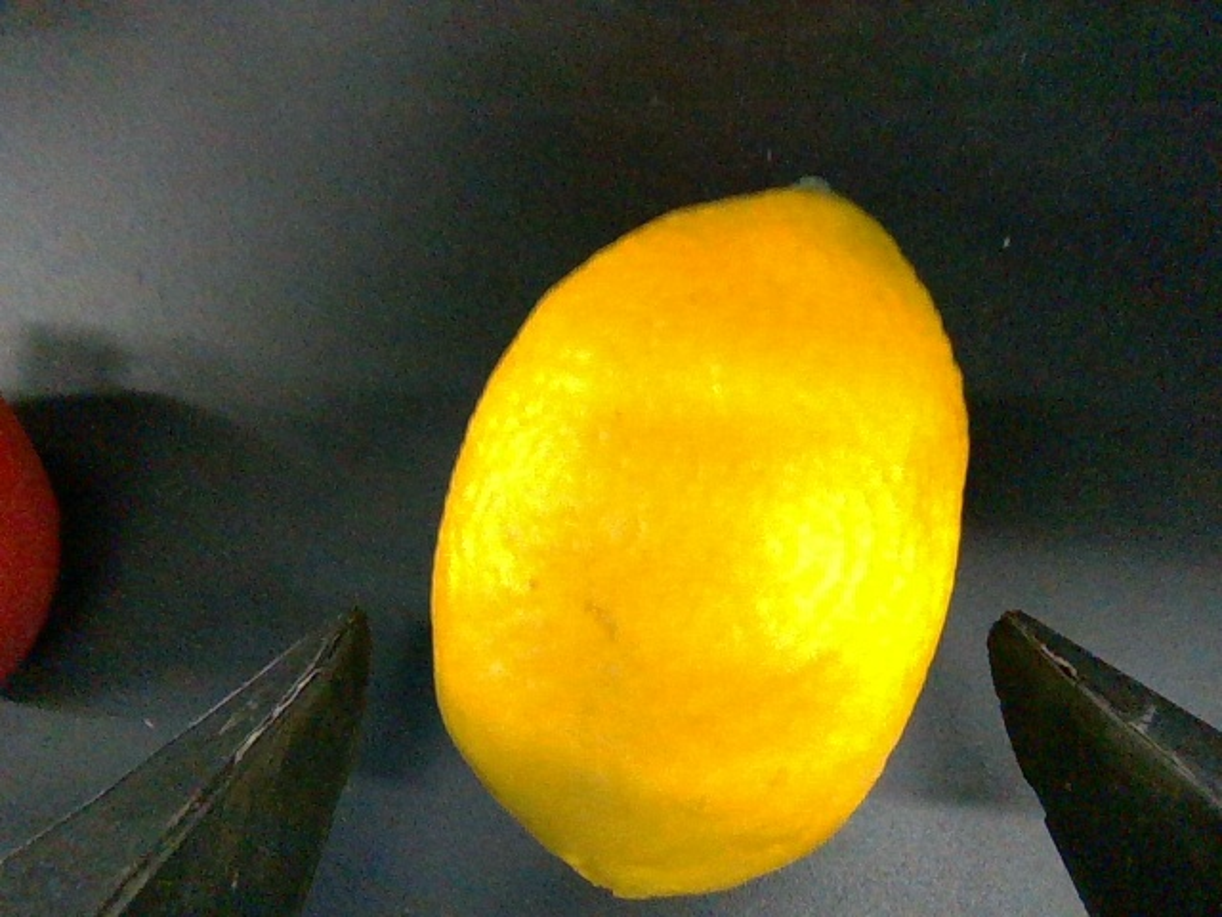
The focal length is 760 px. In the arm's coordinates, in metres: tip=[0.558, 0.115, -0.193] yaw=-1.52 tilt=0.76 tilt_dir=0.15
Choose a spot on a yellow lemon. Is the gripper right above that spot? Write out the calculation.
Yellow lemon: at (697, 543)
Where the gripper would land: (670, 638)
Offset right in the image ≈ 0.002 m
Offset up in the image ≈ 0.008 m
Image right, in the arm's axes = (cos(yaw), sin(yaw)) = (cos(-1.52), sin(-1.52)) = (0.051, -0.999)
Image up, in the arm's axes = (-sin(yaw), cos(yaw)) = (0.999, 0.051)
Move = offset right * image right + offset up * image up = 0.002 * (0.051, -0.999) + 0.008 * (0.999, 0.051) = (0.008, -0.002) m
Goal = tip + move = (0.558, 0.115) + (0.008, -0.002) = (0.566, 0.113) m
Distance to move = sqrt(0.008^2 + (-0.002)^2) = 0.008 m
Lined up (within 0.02 m)? 0.008 < 0.02, so yes
